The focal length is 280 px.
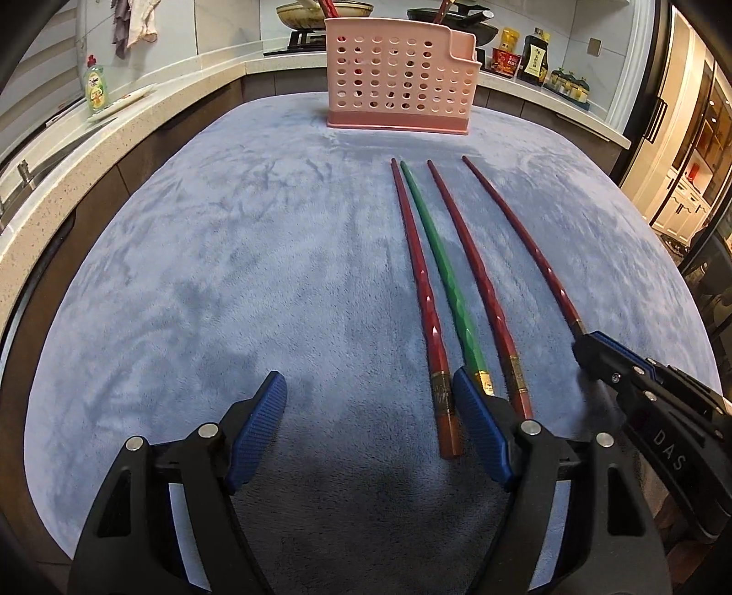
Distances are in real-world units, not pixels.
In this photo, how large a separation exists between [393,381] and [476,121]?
0.426 meters

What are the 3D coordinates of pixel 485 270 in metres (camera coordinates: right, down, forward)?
(0.073, -0.017, 0.162)

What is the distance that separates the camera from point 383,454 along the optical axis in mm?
104

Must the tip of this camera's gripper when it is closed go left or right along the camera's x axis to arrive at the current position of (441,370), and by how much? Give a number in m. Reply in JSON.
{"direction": "right", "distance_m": 0.035}

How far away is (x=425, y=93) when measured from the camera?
26.3 cm

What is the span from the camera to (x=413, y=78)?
246 mm

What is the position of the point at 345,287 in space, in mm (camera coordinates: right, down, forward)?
(-12, -5, 153)

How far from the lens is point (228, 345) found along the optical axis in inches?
5.07

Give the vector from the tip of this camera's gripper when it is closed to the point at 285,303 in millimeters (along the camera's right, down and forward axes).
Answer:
(-43, -32, 15)

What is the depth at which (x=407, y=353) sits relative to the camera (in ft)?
0.433

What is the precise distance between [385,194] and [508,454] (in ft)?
0.629

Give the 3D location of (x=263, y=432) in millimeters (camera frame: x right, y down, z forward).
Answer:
(-37, 48, 88)

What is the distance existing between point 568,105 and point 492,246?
2.989 ft

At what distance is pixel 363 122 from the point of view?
0.295m

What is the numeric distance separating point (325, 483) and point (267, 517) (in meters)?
0.030

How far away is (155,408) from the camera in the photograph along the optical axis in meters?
0.104

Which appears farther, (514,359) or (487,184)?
(487,184)

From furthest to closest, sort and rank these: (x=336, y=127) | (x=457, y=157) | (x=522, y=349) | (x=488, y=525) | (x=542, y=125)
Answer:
(x=542, y=125) > (x=336, y=127) > (x=457, y=157) > (x=522, y=349) > (x=488, y=525)

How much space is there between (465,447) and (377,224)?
0.144m

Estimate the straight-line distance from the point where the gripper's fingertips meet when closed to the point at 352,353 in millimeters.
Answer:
11

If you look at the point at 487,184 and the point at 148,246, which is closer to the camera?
the point at 148,246

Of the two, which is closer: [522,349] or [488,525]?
[488,525]

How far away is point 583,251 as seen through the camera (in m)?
0.185

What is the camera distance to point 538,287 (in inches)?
6.29

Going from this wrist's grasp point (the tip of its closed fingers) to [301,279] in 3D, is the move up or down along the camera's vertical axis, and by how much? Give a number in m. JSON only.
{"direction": "up", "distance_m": 0.044}

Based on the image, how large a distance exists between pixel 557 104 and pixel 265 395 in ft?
3.230

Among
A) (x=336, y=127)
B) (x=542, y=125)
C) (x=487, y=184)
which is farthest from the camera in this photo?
(x=542, y=125)
